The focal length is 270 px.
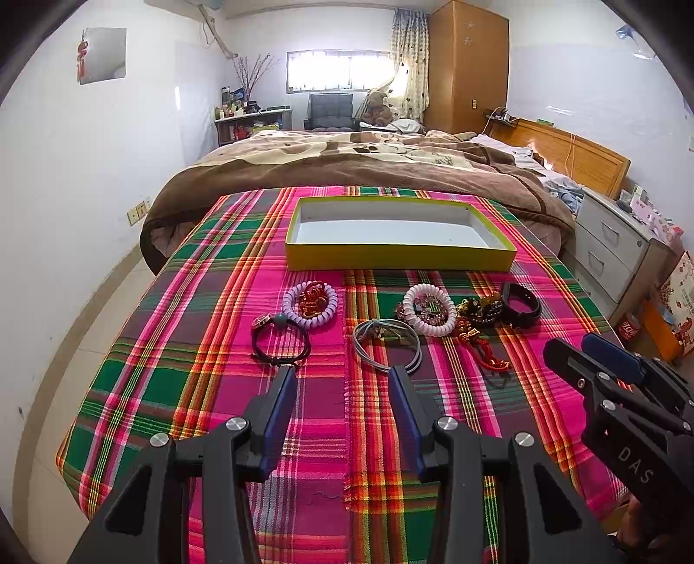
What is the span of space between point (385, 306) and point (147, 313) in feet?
0.839

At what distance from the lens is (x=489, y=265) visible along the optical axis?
0.294m

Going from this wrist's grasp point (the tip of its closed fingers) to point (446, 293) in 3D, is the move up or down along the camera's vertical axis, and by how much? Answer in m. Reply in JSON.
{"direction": "up", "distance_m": 0.046}

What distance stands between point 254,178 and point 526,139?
1.977 metres

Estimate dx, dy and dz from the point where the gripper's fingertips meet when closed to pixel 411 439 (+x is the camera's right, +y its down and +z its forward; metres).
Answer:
(0.022, 0.009, -0.054)

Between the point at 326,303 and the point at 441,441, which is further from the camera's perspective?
the point at 326,303

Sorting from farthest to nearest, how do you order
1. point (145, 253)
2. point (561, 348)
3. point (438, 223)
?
1. point (145, 253)
2. point (438, 223)
3. point (561, 348)

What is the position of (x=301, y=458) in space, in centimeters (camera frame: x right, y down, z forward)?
(-2.6, 9.6, 14.5)

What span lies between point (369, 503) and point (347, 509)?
13 mm

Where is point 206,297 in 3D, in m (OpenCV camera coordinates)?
(-0.146, -0.007, 0.257)

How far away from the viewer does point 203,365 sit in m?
0.195

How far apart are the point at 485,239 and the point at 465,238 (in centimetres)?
3.3

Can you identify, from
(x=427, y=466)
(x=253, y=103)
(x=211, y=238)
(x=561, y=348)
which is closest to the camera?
(x=427, y=466)

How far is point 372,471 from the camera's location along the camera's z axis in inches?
5.47

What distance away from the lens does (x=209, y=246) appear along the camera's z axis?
0.339 meters

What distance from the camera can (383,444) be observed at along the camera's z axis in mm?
153

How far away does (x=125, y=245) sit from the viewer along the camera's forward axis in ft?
3.800

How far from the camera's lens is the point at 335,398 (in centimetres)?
18.0

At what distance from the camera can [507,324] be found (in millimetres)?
234

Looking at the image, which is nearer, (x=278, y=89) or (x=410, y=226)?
(x=410, y=226)

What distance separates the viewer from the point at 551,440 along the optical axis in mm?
138

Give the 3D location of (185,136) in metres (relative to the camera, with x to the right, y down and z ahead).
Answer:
(-1.304, -1.382, 1.583)

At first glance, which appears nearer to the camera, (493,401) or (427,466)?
(427,466)

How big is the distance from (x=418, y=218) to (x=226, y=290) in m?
0.306

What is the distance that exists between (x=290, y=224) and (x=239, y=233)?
4.18 inches

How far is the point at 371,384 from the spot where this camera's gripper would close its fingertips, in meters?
0.066

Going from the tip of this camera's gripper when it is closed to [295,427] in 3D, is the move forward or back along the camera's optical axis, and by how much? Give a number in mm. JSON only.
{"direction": "forward", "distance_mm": 32}
